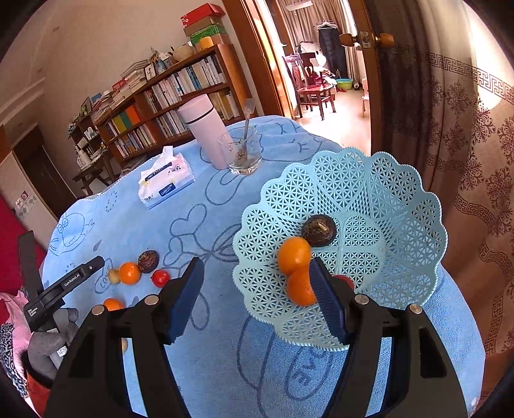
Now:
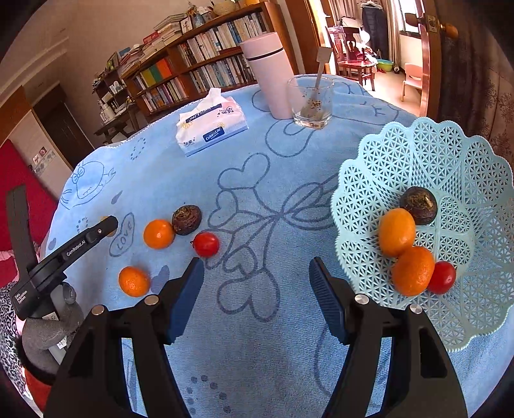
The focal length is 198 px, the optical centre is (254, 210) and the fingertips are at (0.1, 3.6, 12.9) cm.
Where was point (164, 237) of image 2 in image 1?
[133, 275]
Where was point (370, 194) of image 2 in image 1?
[276, 228]
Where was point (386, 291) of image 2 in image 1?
[284, 303]
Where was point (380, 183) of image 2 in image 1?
[286, 217]
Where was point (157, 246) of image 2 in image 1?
[129, 282]
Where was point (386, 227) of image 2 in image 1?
[281, 253]
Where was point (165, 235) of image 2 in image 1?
[134, 273]
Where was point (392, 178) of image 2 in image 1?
[297, 211]
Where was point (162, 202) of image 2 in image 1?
[131, 248]
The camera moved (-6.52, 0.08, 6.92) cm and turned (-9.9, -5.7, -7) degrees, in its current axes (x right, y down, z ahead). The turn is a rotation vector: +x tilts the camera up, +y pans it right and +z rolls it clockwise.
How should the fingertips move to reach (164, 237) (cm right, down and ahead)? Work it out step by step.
In image 1: (133, 275)
Lens distortion: too large to triangulate
Depth by eye ≈ 21.8 cm
Right of the camera ≈ -10.8 cm
Down from the camera ≈ 3.2 cm
From the fingertips = (right, down, depth) - fingertips = (-10.8, 3.2, 21.8) - (0.1, 3.6, 12.9) = (-10.9, -0.4, 8.9) cm
Between the fingers? no
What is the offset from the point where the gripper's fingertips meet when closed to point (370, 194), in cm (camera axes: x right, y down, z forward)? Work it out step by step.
In image 1: (276, 228)
Lens distortion: too large to triangulate
Depth by eye ≈ 17.1 cm
Right of the camera ≈ 11.4 cm
Down from the camera ≈ -1.6 cm
From the fingertips = (right, down, depth) - fingertips = (11.4, -1.6, 17.1) - (0.1, 3.6, 12.9) = (11.3, -5.2, 4.2) cm
Between the fingers? no
